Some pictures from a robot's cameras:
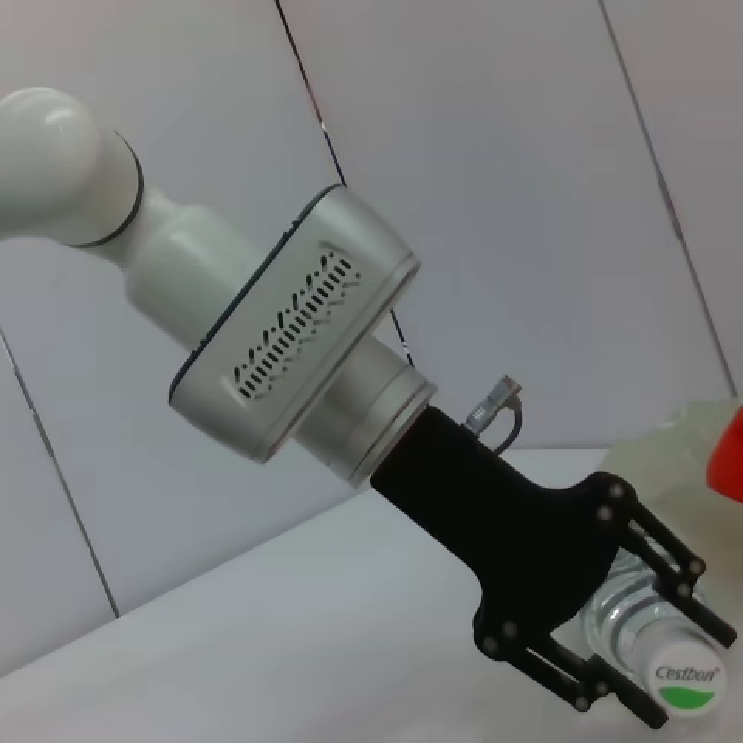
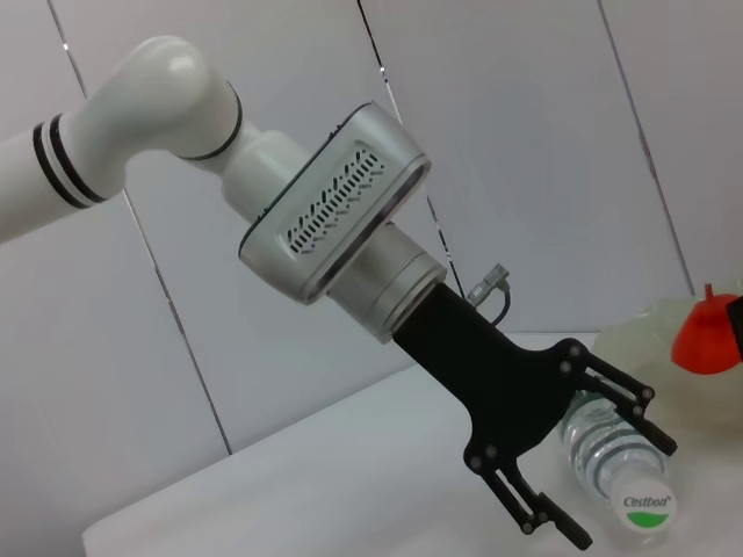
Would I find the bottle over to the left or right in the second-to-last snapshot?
right
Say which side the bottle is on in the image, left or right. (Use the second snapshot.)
right
